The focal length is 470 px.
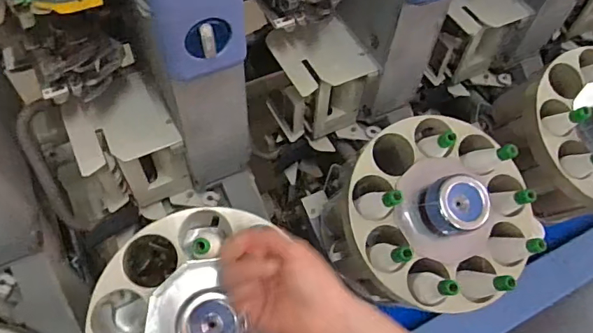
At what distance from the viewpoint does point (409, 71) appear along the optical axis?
2.431ft

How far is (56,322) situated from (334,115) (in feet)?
1.749

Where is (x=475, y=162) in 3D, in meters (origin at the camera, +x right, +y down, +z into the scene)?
(0.243, -0.005, 0.640)

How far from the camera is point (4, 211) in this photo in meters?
0.587

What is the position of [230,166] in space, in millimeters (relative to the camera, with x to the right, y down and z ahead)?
(-97, -1, 692)

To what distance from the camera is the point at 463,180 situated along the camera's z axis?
22.27 inches

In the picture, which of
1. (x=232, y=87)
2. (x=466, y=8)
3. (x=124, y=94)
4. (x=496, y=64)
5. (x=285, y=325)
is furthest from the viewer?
(x=496, y=64)

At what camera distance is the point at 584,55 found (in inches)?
28.79

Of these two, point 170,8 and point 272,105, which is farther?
point 272,105

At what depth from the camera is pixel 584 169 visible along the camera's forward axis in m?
0.650

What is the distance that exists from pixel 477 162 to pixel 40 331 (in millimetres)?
639

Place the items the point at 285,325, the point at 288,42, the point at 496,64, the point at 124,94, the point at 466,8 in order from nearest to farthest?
1. the point at 285,325
2. the point at 124,94
3. the point at 288,42
4. the point at 466,8
5. the point at 496,64

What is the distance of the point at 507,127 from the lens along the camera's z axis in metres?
0.712

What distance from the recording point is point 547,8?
79.8 cm

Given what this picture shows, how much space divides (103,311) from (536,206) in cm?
66.8

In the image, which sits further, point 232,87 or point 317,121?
point 317,121

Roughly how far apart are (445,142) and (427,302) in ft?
0.650

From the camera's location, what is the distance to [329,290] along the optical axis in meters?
0.386

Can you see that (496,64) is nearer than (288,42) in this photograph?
No

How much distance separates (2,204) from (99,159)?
124 mm

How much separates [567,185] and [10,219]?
29.34 inches

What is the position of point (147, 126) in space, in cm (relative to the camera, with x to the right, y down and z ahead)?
(-20.6, -5.5, 64.9)

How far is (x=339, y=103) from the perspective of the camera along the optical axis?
32.05 inches
